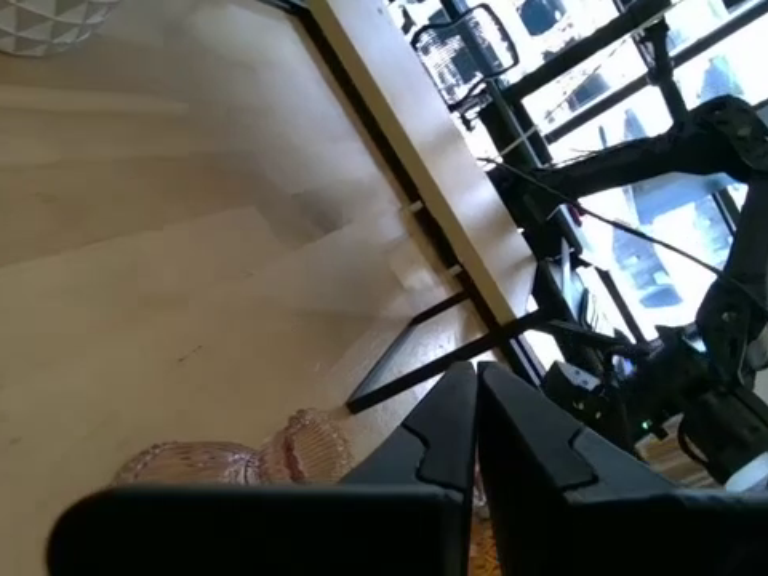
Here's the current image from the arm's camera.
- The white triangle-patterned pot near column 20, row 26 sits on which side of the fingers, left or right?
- The white triangle-patterned pot near column 20, row 26? left.
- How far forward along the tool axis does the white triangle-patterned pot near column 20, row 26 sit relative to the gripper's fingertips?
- Roughly 7.6 in ahead of the tips.
